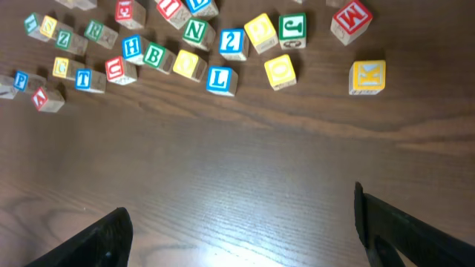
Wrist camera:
**Please check if the yellow block near (260, 28)'s width goes beyond 50 mm.
[A] No
[B] Yes**
[A] No

**what depth is the yellow cube near (368, 70) at
[A] 739 mm
[B] 429 mm
[C] 249 mm
[D] 1273 mm**
[C] 249 mm

**Say the depth of the yellow block near (260, 28).
[A] 834 mm
[B] 407 mm
[C] 582 mm
[D] 284 mm**
[D] 284 mm

**What's the straight distance from the yellow cube near (368, 70) over to the yellow block near (260, 28)?
[A] 237 mm
[B] 129 mm**
[B] 129 mm

